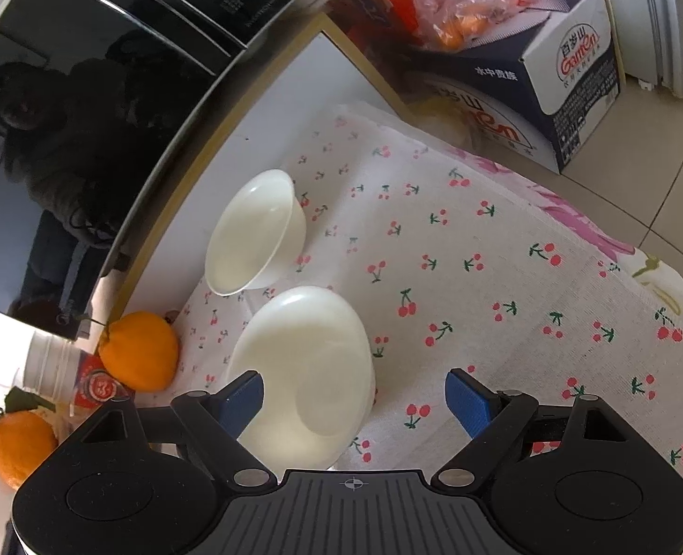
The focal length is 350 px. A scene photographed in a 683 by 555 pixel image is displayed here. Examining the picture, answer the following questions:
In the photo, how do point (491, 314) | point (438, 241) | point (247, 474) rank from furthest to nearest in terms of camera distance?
point (438, 241), point (491, 314), point (247, 474)

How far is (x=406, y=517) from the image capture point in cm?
4.6

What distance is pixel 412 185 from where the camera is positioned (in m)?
0.24

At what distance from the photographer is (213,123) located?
13.80 inches

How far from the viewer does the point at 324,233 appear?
0.29 m

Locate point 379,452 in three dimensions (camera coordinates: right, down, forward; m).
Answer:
(0.022, 0.103, 0.189)

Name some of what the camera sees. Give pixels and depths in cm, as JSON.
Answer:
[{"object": "microwave", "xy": [96, 108], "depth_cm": 23.0}, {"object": "carton", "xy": [555, 90], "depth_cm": 36.2}, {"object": "wide bowl", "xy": [306, 370], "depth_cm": 24.4}, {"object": "smaller bowl", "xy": [256, 232], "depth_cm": 32.8}]

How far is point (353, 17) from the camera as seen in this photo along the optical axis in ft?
1.65

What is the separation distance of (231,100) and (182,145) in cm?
8.5

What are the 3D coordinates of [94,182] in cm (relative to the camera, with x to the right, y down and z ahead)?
(-23.6, -9.3, 26.5)

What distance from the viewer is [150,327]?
0.35 meters

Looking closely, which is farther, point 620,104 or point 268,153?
point 620,104

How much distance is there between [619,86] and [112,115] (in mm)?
766

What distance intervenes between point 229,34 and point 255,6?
36 millimetres

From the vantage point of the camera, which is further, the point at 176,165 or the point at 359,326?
the point at 176,165

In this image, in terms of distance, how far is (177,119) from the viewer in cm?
27.7

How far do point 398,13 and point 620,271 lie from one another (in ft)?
1.61

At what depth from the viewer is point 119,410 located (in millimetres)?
73
